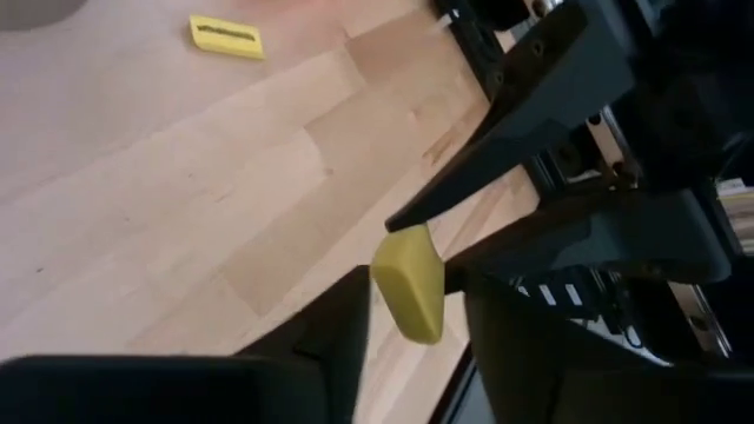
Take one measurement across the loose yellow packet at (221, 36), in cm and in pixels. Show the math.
Actual size ~ 5.2 cm
Endpoints: (191, 31), (262, 43)
Size in pixels = sqrt((262 - 191)**2 + (43 - 31)**2) = 72 px
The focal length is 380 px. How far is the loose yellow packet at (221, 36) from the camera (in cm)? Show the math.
Depth = focal length * actual size / size in pixels = 380 * 5.2 / 72 = 27.4 cm
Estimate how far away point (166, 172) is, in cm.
25.0
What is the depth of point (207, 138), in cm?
27.2
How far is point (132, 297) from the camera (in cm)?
22.4
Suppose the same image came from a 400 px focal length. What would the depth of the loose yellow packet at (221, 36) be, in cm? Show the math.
Depth = focal length * actual size / size in pixels = 400 * 5.2 / 72 = 28.9 cm
